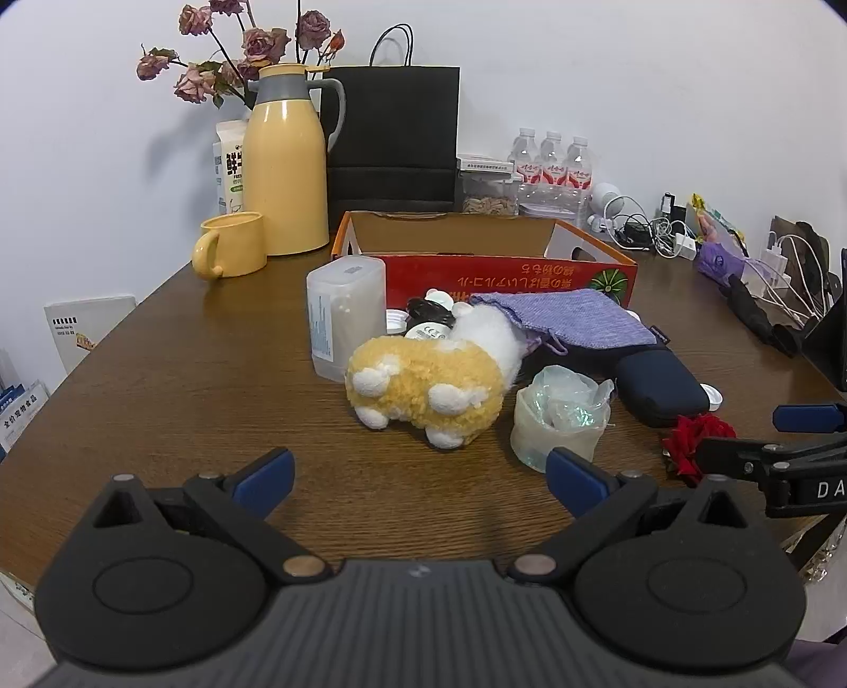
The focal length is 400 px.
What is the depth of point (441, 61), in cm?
65.3
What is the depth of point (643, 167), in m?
0.78
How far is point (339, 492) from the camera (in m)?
0.21
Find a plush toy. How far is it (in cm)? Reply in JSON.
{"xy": [429, 389], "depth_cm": 22.2}
